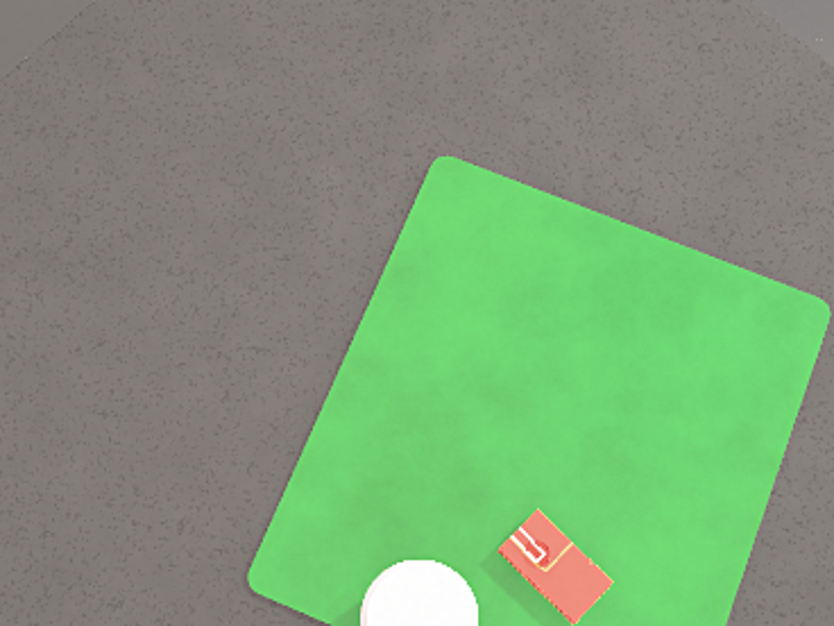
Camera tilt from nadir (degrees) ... 19
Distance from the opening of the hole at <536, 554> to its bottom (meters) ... 0.006
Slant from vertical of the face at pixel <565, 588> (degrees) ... 90
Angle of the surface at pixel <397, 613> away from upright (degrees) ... 90
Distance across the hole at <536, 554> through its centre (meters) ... 0.020
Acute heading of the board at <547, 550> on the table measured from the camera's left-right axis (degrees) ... 44
